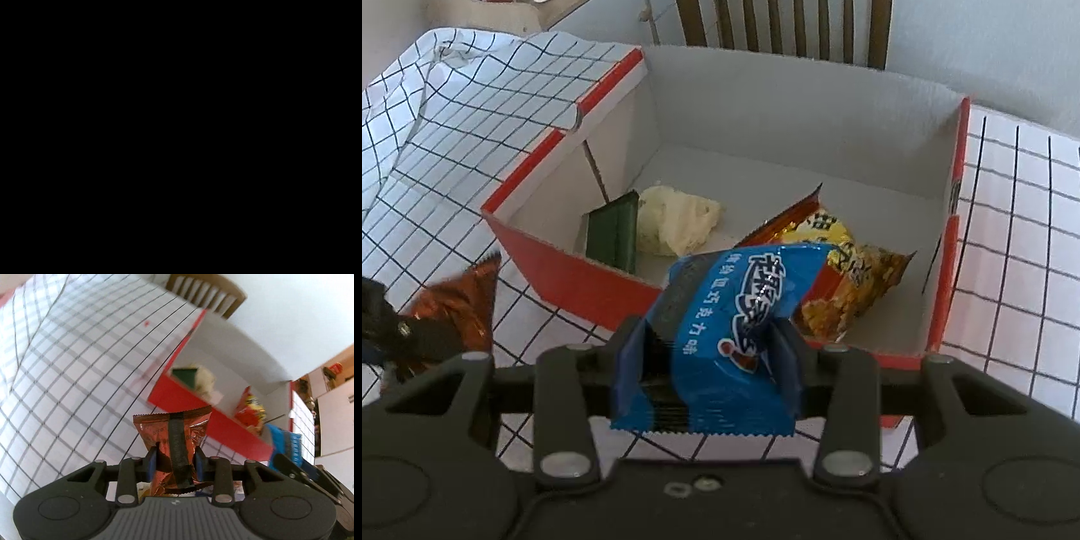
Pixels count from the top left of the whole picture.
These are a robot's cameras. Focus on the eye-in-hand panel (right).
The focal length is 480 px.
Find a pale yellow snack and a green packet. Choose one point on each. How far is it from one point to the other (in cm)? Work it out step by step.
Pale yellow snack: at (680, 219), depth: about 35.6 cm
Green packet: at (612, 230), depth: about 35.7 cm
Offset across the image: about 5.2 cm
Depth offset = 35.7 - 35.6 = 0.1 cm
Total distance = sqrt(offset across the image^2 + depth offset^2) = sqrt(5.2^2 + 0.1^2) = 5.2 cm
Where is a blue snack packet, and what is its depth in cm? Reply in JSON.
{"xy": [738, 318], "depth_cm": 12.4}
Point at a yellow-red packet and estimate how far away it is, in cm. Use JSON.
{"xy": [839, 272], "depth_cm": 27.8}
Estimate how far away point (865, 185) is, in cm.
39.6
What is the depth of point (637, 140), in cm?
43.1
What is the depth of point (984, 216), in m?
0.356
